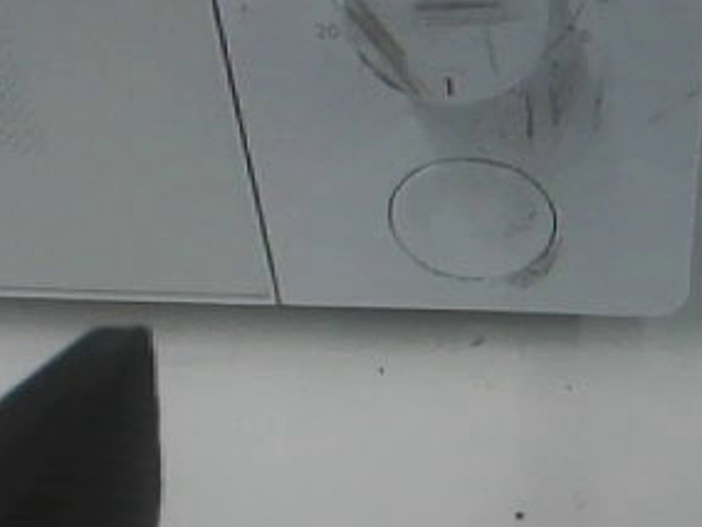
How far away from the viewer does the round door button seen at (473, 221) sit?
26.2 centimetres, roughly.

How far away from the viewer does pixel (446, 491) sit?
27.2 centimetres, roughly.

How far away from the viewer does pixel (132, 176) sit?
27.1 centimetres, roughly.

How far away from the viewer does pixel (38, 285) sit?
30.2 centimetres, roughly.

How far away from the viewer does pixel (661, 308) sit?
27.3 centimetres, roughly.

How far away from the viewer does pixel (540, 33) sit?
20.5 centimetres, roughly.

